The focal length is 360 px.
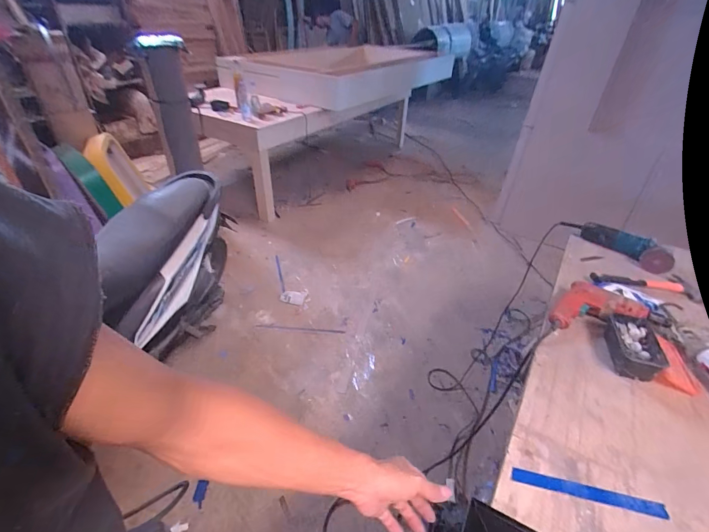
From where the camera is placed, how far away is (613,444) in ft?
2.022

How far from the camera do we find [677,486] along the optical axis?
565 mm

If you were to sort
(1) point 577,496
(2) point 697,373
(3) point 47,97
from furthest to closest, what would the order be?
(3) point 47,97 > (2) point 697,373 > (1) point 577,496

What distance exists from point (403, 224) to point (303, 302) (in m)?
1.045

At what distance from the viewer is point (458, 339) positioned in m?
1.772

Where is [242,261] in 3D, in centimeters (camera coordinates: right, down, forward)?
(-70.1, -2.7, 221.7)

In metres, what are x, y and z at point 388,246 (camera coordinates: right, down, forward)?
(0.226, -0.128, 2.363)

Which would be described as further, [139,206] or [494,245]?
[494,245]

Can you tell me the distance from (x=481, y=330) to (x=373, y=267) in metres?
0.740

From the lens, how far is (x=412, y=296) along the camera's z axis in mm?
2032

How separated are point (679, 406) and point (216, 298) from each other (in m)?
1.666

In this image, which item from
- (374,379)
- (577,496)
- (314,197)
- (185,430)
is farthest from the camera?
(314,197)

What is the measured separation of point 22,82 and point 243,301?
1733mm

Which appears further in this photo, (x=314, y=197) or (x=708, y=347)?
(x=314, y=197)

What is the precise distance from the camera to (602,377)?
2.384 ft

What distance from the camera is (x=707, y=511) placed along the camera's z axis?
53.7cm

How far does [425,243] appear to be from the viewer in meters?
2.426

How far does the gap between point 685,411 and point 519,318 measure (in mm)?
1187

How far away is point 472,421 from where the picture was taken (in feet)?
4.779

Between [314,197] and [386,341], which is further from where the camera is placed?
[314,197]

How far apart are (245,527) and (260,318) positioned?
935 mm

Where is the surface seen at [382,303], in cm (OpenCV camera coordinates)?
(15.2, 20.7, 198.2)

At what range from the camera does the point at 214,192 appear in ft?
5.292
